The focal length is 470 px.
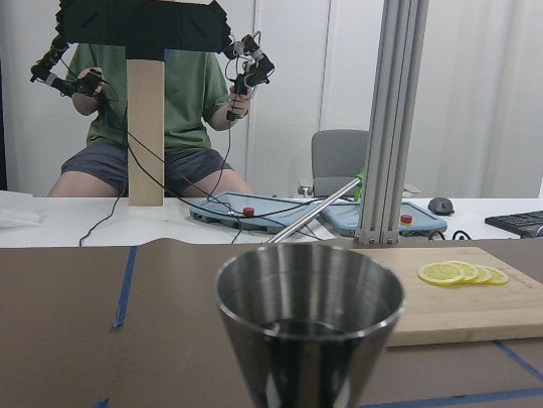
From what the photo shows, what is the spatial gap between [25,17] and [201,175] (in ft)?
4.486

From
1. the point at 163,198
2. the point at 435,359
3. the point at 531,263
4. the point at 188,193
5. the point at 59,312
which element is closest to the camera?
the point at 435,359

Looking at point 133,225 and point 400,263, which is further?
point 133,225

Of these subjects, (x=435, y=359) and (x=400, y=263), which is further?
(x=400, y=263)

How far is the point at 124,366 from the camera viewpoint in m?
0.430

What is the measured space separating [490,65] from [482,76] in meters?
0.064

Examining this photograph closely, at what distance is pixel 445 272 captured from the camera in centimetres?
62.6

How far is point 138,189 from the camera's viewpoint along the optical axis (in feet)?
4.227

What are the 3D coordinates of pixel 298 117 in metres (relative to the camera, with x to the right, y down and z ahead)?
(0.153, -0.499, 2.687)

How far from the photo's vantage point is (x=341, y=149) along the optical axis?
241.1 cm

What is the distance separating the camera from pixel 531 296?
585 millimetres

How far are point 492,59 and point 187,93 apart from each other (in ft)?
5.721

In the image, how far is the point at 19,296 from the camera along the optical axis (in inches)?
21.52

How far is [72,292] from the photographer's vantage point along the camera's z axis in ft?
1.844

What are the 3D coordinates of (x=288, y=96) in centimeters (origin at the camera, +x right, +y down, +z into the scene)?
(9.4, -61.2, 264.5)

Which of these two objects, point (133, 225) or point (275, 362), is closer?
point (275, 362)

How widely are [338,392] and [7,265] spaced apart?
58.5 cm

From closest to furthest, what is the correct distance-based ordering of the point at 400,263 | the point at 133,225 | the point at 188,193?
the point at 400,263, the point at 133,225, the point at 188,193

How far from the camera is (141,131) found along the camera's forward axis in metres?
1.255

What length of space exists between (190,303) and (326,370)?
0.398 metres

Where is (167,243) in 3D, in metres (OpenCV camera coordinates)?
(-0.164, 0.062, 0.737)

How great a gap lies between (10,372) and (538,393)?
0.473 metres

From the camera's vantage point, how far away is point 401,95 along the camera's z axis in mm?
719
